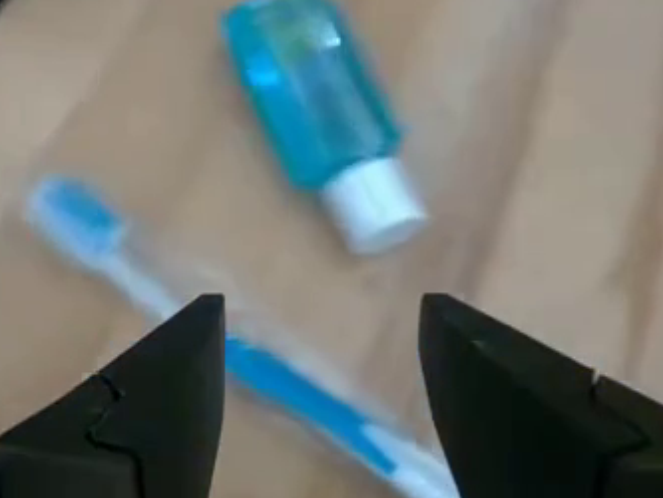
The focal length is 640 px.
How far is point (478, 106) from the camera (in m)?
0.21
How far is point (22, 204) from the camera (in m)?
0.20
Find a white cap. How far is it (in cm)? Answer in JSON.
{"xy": [369, 196], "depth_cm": 17.7}
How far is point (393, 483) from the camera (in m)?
0.16
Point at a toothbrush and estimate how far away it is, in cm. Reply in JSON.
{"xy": [78, 224], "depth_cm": 18.0}
